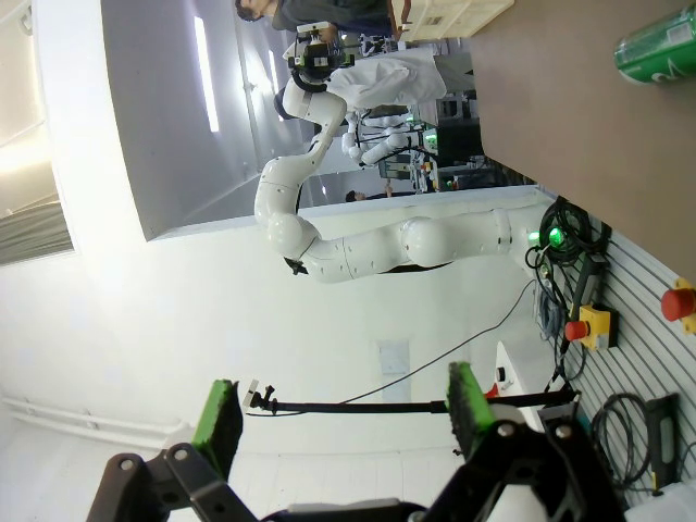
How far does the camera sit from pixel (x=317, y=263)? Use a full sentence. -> From the viewpoint of this photo, pixel (x=317, y=263) is 0.95 m away.
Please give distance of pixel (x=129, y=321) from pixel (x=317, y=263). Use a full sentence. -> Pixel (x=129, y=321) and pixel (x=317, y=263) sit about 1.80 m from each other.
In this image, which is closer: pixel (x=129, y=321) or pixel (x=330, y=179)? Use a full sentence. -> When pixel (x=129, y=321) and pixel (x=330, y=179) are compared by distance to the camera, the closer is pixel (x=129, y=321).
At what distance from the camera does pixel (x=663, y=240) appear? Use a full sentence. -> By my estimate, pixel (x=663, y=240) is 0.31 m from the camera.
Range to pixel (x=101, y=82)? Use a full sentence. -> From the viewpoint of this photo, pixel (x=101, y=82) is 1.64 m away.
